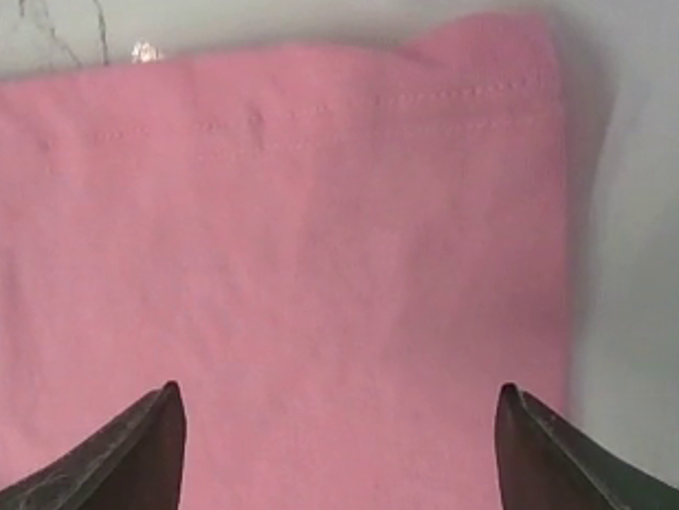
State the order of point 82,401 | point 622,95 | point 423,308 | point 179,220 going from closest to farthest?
1. point 622,95
2. point 423,308
3. point 179,220
4. point 82,401

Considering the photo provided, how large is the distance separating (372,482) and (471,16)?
0.102 metres

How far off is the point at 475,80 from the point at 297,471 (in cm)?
9.9

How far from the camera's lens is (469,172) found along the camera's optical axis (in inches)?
6.69

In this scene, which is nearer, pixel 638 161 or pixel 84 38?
pixel 638 161

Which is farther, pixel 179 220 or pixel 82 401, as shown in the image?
pixel 82 401

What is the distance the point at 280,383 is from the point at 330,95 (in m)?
0.067

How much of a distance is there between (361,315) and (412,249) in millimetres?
19

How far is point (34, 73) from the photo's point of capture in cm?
21.9

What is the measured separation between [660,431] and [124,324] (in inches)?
5.16

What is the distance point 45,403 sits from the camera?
0.239 meters

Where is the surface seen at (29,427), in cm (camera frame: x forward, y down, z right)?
(24.4, 4.9, -8.9)

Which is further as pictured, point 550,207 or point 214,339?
point 214,339

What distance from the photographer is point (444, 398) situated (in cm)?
18.1

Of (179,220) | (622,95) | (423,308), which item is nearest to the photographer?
(622,95)

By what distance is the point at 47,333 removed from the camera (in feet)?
0.765

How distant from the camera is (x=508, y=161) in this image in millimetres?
166

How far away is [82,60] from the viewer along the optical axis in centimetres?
21.2

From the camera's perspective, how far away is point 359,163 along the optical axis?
0.591ft

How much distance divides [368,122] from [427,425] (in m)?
0.065

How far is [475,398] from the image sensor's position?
0.582ft

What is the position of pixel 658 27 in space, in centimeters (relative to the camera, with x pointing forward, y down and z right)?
(14.9, -3.9, 5.5)

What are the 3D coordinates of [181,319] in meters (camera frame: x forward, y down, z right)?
(0.211, 0.016, -0.039)
